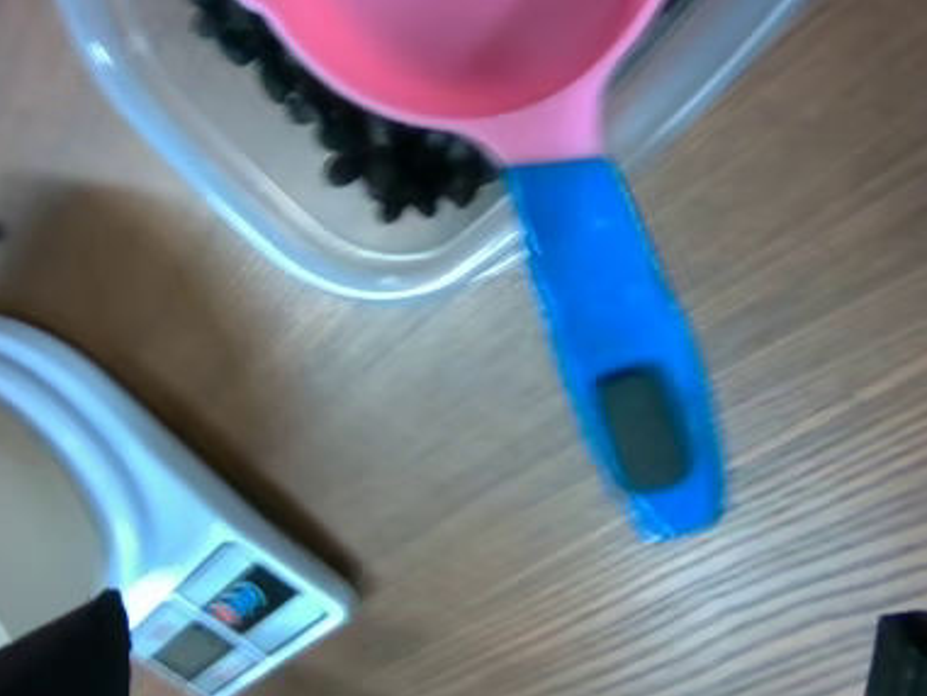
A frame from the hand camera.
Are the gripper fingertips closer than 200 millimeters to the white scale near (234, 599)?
No

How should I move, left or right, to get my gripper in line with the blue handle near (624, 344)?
right

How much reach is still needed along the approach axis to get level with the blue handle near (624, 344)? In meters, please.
0.054

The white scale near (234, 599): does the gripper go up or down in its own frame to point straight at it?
down

